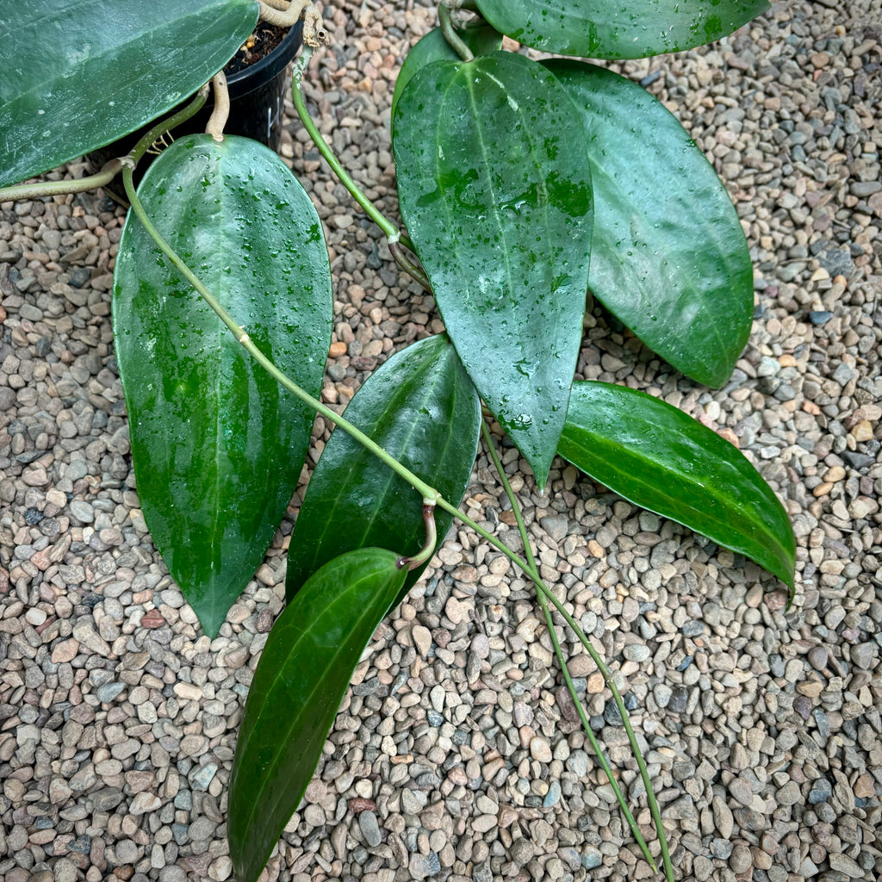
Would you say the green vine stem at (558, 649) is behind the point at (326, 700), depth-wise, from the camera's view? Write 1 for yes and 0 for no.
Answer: 1
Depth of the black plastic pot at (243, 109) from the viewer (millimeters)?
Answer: 582 millimeters
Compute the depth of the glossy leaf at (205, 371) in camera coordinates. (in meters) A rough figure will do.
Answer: 0.52 meters
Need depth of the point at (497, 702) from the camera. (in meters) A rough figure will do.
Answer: 0.56 meters
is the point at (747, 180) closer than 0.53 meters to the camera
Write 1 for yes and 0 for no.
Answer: 0
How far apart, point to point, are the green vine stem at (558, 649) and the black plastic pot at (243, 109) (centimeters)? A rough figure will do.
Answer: 30 centimeters
